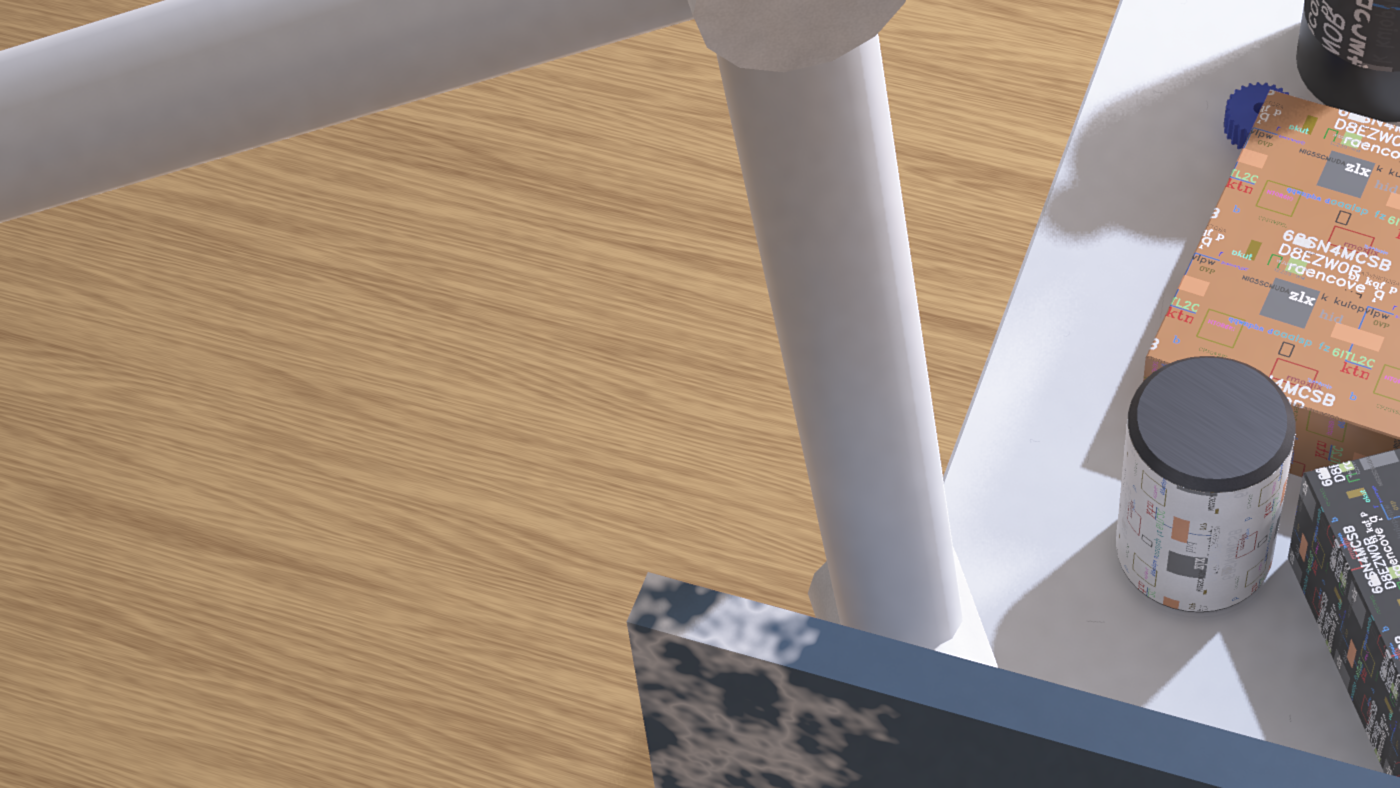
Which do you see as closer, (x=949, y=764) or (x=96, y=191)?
(x=96, y=191)

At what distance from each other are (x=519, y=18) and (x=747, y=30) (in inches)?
2.45

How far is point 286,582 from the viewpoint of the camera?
2154mm

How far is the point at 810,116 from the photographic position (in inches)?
31.90

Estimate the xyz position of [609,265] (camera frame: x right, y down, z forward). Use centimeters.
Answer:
(-7.4, -10.4, 231.1)

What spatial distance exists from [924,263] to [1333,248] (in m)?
0.917

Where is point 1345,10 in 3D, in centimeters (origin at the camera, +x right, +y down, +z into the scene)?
(32.9, -19.5, 144.9)

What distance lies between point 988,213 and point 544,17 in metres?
1.573

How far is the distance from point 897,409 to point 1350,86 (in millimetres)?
634

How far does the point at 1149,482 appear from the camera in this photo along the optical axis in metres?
1.266

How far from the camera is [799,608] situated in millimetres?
2110

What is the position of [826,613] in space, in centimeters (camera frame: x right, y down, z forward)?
(4.9, 8.5, 110.4)

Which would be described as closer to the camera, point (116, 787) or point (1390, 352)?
point (1390, 352)

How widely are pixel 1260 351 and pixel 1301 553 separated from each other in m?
0.099

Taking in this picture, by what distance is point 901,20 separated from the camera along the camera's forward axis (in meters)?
2.446

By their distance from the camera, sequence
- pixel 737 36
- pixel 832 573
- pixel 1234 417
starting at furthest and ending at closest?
pixel 1234 417, pixel 832 573, pixel 737 36

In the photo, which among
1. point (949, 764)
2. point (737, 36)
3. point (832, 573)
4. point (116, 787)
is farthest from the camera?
point (116, 787)

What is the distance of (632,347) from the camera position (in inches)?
89.03

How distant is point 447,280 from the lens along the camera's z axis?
231.4 cm

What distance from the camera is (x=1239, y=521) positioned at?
127.0cm

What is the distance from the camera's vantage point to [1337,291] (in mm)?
1368

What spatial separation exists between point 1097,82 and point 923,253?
0.769 m
